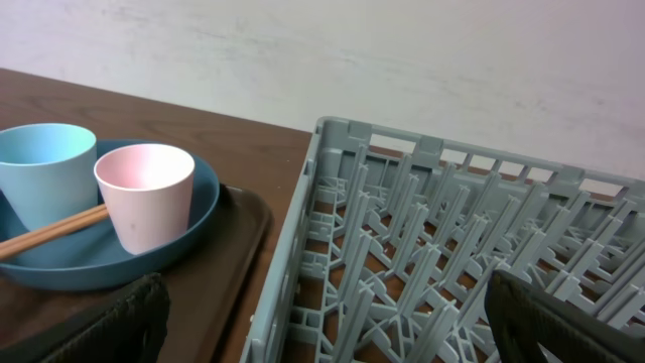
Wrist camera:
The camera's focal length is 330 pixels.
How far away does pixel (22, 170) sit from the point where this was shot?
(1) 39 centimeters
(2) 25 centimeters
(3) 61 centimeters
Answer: 2
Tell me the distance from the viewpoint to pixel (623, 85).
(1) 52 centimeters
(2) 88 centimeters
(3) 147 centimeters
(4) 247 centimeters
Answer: 1
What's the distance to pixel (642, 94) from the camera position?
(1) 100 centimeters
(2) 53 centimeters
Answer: 2
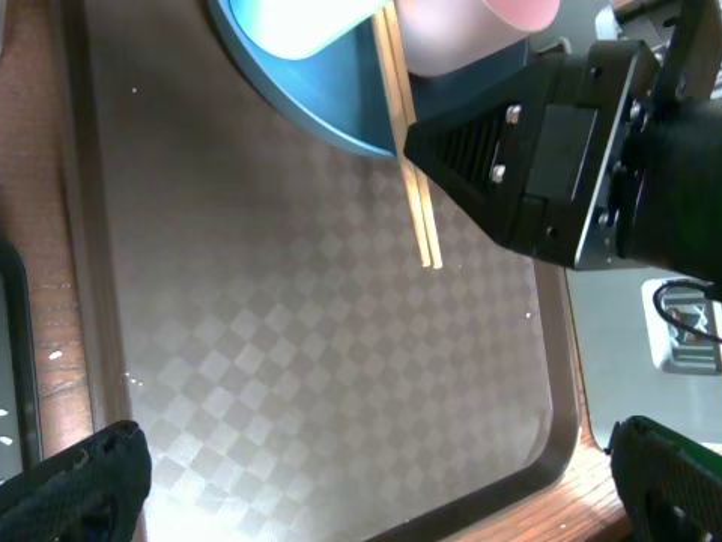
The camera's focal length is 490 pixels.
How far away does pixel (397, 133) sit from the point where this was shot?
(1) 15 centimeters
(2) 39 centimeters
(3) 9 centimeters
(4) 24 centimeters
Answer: 4
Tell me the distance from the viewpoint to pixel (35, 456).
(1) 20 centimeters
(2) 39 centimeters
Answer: 1
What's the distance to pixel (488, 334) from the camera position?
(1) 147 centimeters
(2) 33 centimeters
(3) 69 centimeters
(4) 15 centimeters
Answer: 2
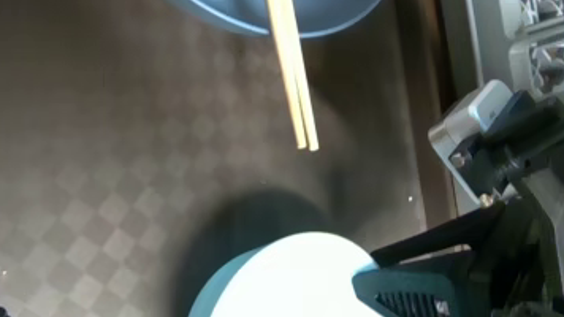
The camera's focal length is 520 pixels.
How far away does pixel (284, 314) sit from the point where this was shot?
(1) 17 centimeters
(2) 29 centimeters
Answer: 2
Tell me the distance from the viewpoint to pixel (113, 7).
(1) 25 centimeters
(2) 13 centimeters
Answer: 1
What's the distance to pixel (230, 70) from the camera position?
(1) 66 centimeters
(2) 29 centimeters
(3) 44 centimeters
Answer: 2
